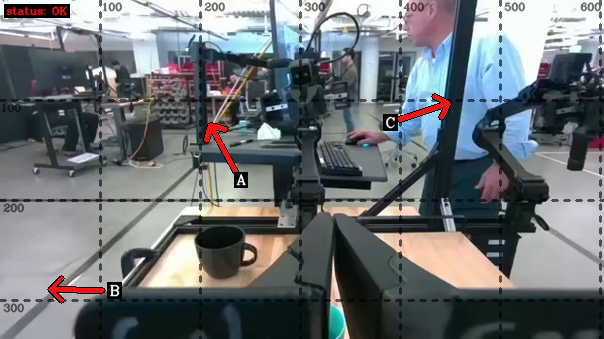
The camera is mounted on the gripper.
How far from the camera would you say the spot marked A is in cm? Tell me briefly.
Close to 134.4 centimetres.
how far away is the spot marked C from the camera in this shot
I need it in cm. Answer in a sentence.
It's 72.7 centimetres away.
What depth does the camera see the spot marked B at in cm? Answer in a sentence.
The camera is 172.0 centimetres from the spot marked B.
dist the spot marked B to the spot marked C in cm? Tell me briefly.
221.0 centimetres
